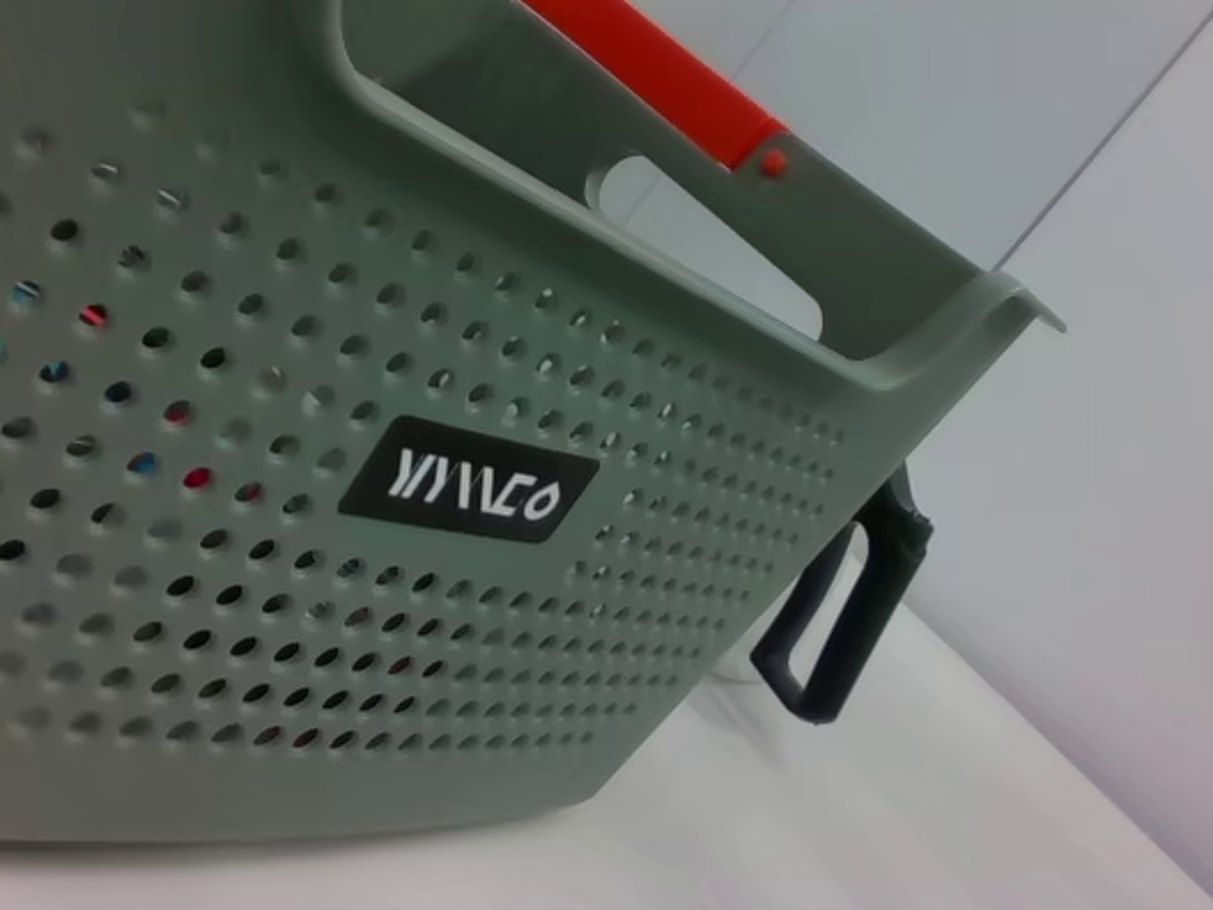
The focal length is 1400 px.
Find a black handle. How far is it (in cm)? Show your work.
Pixel: (894, 529)
Edge pixels: (783, 701), (913, 503)
Apparent size = √((913 - 783)² + (701 - 503)²) = 237 px
True size ≈ 9.2 cm
Distance from the camera = focal length × true size / apparent size = 1400 × 9.2 / 237 = 54.3 cm
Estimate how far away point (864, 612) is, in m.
0.533
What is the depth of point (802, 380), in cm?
30.1
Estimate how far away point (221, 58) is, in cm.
17.7
